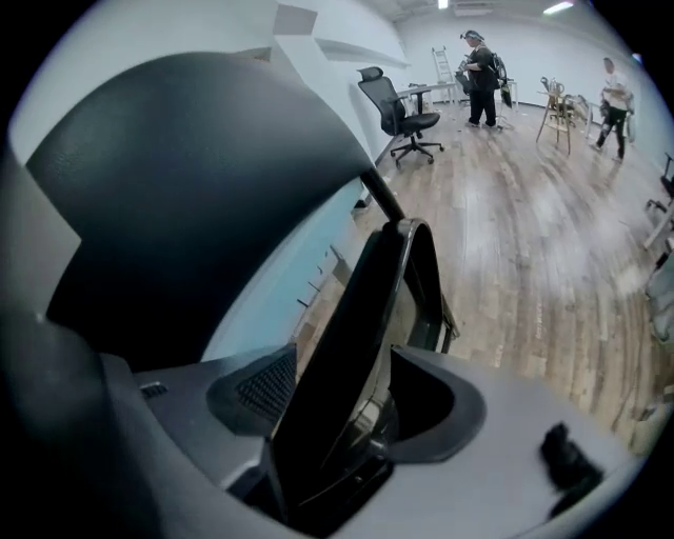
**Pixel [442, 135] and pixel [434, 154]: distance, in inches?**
32.4 in.

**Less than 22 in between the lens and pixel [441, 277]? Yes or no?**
No.

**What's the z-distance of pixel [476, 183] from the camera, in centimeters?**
100.4 cm.

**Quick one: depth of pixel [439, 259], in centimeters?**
83.5 cm.

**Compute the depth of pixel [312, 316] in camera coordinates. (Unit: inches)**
40.1 in.

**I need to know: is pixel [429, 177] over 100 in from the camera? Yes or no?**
No.

